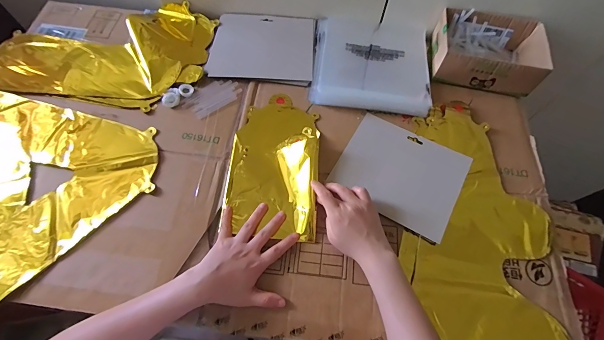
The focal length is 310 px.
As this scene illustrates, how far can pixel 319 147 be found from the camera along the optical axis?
0.521 meters

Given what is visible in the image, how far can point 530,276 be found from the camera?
456 millimetres

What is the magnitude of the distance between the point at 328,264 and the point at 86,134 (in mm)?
458

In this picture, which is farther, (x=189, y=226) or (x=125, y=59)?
(x=125, y=59)

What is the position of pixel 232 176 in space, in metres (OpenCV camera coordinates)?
(-0.113, 0.010, 0.506)

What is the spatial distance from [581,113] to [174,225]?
1.737 m

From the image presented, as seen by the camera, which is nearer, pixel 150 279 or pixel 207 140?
pixel 150 279

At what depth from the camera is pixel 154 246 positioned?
464 millimetres

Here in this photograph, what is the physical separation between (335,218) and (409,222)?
0.128 metres

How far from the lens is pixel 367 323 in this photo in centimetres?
42.8

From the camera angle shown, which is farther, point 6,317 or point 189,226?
point 6,317

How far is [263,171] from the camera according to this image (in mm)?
512

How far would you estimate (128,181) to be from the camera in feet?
1.609

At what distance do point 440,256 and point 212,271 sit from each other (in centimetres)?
32.6

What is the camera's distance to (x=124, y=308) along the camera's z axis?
38.4 cm

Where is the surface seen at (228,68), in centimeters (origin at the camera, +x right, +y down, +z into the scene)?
(-14.1, -19.3, 59.8)

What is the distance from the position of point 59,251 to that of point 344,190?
1.392 feet

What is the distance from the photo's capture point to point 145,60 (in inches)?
23.08

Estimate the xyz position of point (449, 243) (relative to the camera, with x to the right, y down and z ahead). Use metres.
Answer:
(0.221, 0.110, 0.470)

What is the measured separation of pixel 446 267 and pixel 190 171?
420 mm

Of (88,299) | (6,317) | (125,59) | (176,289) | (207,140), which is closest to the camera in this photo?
(176,289)

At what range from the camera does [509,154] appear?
0.538 m

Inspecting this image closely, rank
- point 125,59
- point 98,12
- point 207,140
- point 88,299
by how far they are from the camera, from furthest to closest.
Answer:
point 98,12 > point 125,59 > point 207,140 > point 88,299
